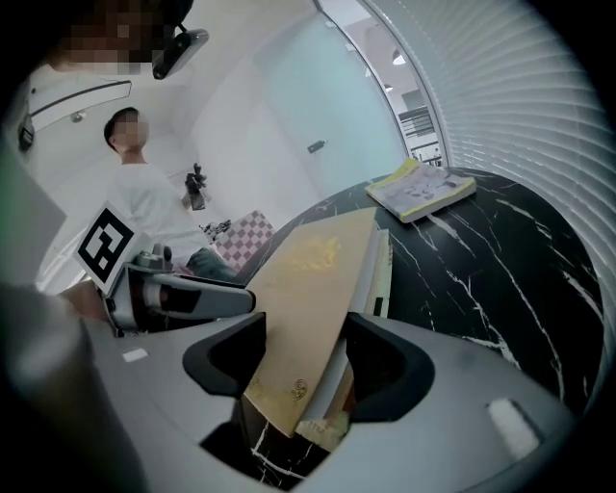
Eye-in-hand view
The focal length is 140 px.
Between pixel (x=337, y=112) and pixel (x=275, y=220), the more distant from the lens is pixel (x=275, y=220).
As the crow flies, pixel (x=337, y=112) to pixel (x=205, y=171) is 227.7 centimetres.
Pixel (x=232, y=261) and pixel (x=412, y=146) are 221.9 centimetres apart.
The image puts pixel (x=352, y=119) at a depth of 108.0 centimetres.
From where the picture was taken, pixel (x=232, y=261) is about 119.2 centimetres away.
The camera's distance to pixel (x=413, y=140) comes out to 119.4 centimetres.
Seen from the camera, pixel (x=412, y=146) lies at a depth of 124.0 centimetres.
